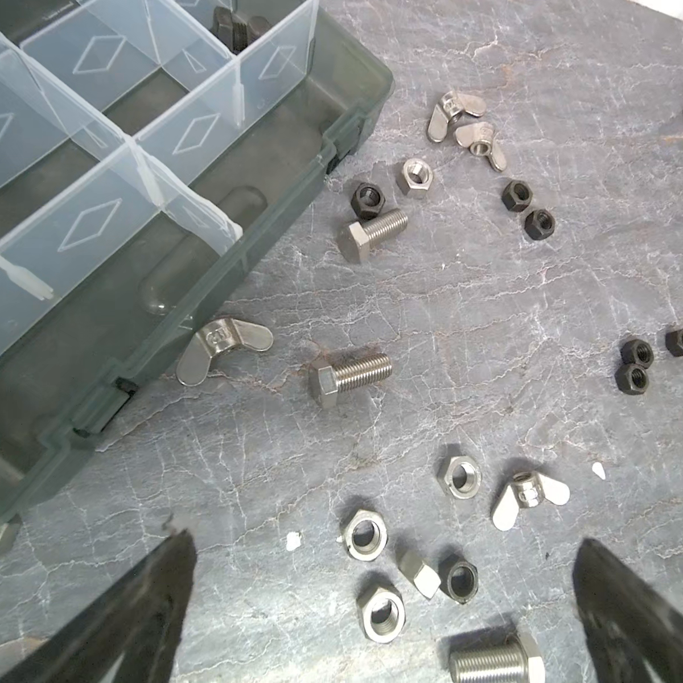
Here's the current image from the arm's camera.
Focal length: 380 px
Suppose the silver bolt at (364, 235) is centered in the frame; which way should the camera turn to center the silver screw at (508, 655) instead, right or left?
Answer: right
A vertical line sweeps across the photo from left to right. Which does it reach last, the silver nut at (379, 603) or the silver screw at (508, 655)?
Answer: the silver screw
